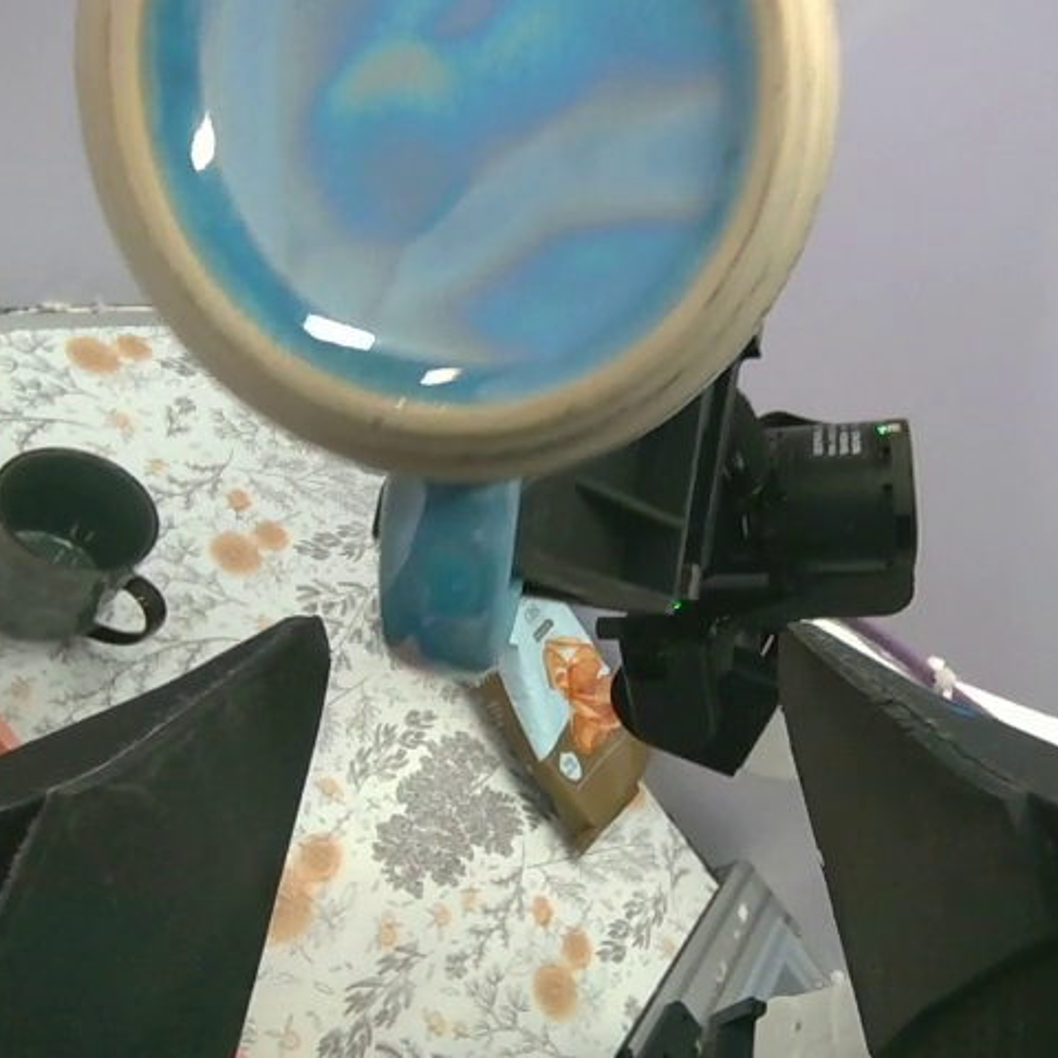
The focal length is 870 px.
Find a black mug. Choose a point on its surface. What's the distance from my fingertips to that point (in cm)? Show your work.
Where the fingertips would meet: at (550, 641), depth ≈ 14.9 cm
Black mug: at (69, 527), depth ≈ 55.9 cm
Ahead = object depth − fingertip depth = 55.9 − 14.9 = 41.0 cm
Right of the fingertips ≈ -31.7 cm
Down from the fingertips ≈ -2.4 cm
Straight-line distance = √(ahead² + right² + down²) = √(41.0² + (-31.7)² + (-2.4)²) = 51.9 cm
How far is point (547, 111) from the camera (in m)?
0.10
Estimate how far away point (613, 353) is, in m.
0.10
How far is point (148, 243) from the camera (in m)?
0.10
